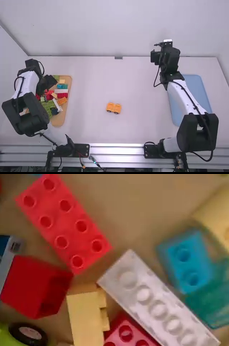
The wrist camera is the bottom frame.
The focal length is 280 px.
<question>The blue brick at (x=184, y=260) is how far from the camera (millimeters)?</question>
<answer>178 millimeters.</answer>
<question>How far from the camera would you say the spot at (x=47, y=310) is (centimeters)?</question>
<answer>18 centimeters.</answer>
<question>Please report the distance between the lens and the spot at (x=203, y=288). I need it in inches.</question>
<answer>8 inches.</answer>
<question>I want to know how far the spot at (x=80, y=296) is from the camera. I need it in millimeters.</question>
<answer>173 millimeters.</answer>
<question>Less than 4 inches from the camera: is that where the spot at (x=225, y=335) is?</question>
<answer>No.</answer>
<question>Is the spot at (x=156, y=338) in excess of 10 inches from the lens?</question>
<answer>No.</answer>
